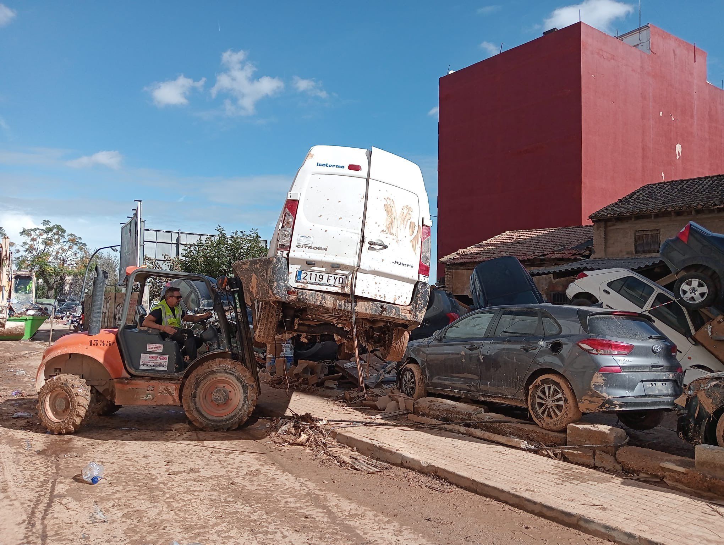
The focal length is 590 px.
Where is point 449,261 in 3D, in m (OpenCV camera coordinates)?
(4.16, -0.53, 28.05)

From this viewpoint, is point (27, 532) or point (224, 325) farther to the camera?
point (224, 325)

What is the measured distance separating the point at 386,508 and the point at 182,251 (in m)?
24.8

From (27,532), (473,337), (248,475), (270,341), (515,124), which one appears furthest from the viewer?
(515,124)

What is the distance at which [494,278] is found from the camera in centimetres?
1480

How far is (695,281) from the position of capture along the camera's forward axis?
9.76 meters

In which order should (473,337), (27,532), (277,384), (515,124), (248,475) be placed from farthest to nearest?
(515,124) > (277,384) > (473,337) > (248,475) > (27,532)

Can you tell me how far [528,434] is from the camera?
7047mm

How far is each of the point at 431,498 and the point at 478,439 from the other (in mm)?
2188

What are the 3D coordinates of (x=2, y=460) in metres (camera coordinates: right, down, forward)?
(-3.66, 1.91, 6.04)

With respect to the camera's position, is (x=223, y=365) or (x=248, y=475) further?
(x=223, y=365)

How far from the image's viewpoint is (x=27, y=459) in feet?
19.9

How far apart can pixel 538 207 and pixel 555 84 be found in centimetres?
605

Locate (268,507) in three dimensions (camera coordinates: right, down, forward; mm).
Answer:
(-761, 1906, 4797)

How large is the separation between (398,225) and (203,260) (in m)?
18.6

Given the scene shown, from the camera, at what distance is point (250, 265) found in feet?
21.5

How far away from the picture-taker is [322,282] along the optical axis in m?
6.39

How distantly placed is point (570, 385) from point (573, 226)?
21.8m

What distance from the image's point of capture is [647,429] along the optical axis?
297 inches

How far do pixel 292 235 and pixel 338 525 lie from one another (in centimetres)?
301

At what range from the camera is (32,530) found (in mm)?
4152

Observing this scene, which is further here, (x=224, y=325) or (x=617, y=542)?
(x=224, y=325)

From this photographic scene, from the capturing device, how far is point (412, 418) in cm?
834
